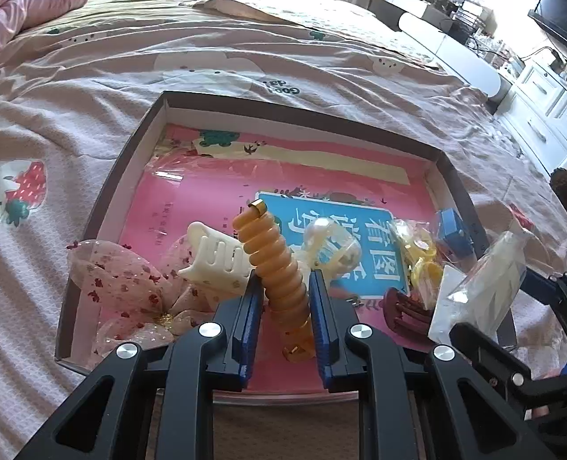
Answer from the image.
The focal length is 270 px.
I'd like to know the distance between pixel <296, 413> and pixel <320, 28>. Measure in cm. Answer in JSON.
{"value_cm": 77.3}
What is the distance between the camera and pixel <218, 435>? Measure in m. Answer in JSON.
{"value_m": 0.113}
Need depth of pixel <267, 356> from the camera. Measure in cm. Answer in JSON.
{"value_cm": 14.3}
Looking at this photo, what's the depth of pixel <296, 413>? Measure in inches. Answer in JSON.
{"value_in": 5.1}
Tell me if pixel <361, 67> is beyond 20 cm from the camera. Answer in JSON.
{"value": true}
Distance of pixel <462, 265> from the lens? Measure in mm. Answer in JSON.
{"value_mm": 220}
